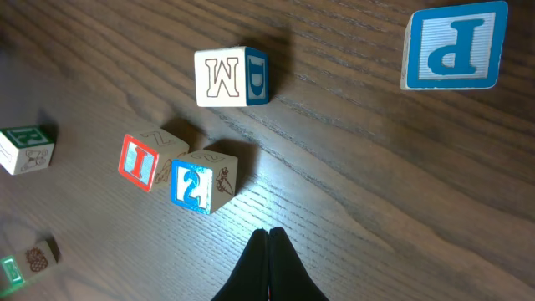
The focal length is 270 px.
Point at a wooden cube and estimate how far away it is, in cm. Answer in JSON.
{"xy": [205, 170], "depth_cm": 15.4}
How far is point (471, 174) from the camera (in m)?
0.130
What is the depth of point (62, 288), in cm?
29.8
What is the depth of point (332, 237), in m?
0.164
